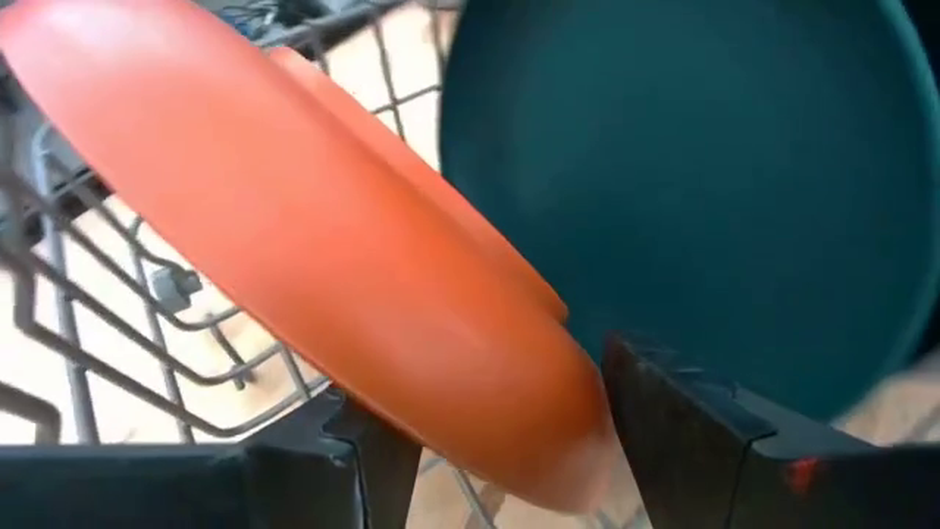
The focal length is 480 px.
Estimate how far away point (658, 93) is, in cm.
14.4
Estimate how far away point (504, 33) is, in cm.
17.2
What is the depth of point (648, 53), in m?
0.144
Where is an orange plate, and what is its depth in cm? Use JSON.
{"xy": [328, 247], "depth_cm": 6.4}
